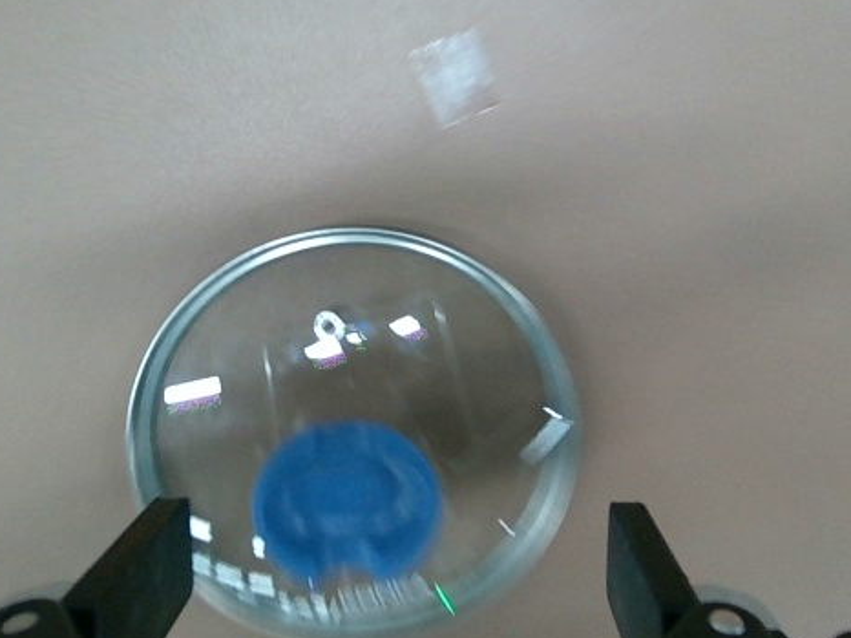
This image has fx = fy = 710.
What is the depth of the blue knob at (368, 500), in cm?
24.7
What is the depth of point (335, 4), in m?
0.246
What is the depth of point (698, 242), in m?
0.275
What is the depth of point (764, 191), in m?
0.274
